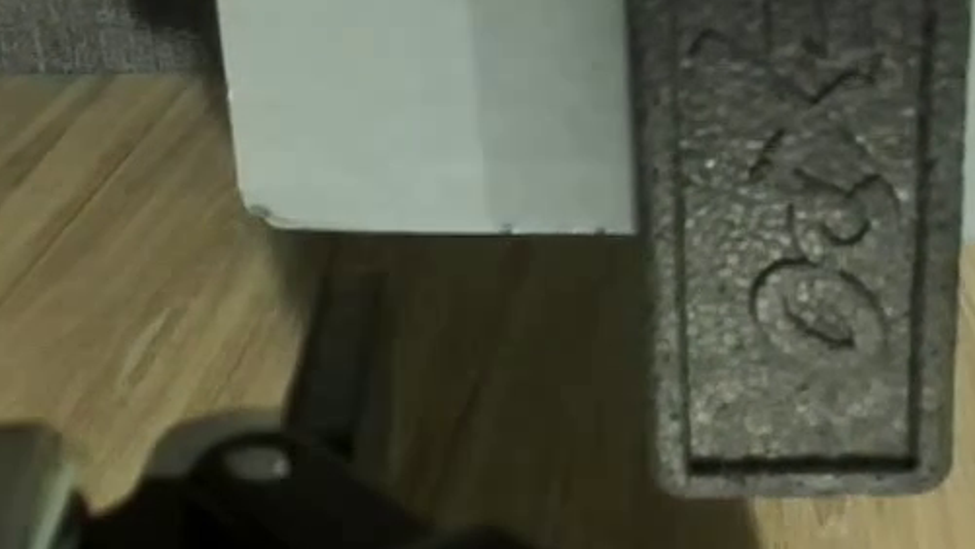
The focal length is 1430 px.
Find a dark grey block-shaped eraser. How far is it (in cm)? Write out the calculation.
Pixel: (802, 90)
Endpoints: (629, 99), (965, 95)
Size in pixels = √((965 - 629)² + (99 - 95)²) = 336 px
Real size ≈ 5.0 cm
Depth = focal length · real size / size in pixels = 1430 · 5.0 / 336 = 21.3 cm
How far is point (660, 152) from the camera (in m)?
0.222
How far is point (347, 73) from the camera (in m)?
0.250
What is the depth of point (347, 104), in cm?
25.2
